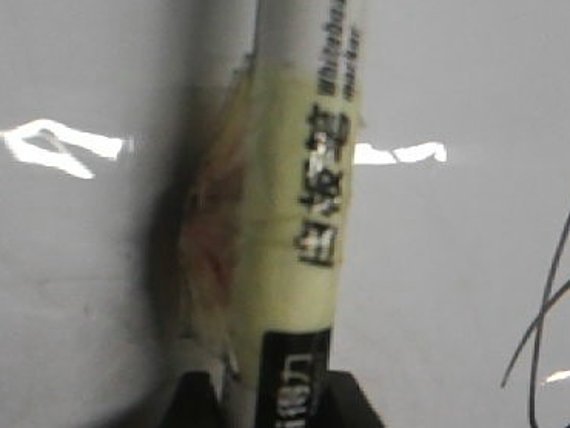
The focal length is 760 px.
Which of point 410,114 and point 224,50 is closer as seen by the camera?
point 224,50

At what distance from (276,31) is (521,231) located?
93 mm

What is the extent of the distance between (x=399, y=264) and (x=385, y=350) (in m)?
0.017

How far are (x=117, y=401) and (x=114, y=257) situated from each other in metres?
0.024

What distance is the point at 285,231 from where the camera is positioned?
0.291ft

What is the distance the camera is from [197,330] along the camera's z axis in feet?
0.352

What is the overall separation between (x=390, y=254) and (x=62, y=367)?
63 millimetres

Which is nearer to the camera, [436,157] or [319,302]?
[319,302]

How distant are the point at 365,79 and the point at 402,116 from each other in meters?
0.011

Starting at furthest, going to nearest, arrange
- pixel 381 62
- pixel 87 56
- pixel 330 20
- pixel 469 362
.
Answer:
pixel 469 362
pixel 381 62
pixel 87 56
pixel 330 20

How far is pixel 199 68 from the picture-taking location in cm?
11.8

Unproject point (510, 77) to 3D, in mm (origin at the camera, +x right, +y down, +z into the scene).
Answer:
(45, -27, 152)

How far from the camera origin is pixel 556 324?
0.563 ft

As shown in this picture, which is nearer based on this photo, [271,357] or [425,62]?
[271,357]

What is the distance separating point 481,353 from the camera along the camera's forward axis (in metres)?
0.161

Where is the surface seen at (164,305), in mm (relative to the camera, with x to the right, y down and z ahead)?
(-20, 15, 123)

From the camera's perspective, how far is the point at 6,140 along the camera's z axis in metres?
0.107

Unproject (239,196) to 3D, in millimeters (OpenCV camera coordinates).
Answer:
(-6, -2, 95)

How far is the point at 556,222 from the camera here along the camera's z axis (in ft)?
0.545

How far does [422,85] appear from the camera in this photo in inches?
5.59

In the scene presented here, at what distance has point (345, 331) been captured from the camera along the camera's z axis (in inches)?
5.61

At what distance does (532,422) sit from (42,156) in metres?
0.123

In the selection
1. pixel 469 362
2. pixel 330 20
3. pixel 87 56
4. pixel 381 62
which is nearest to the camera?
pixel 330 20
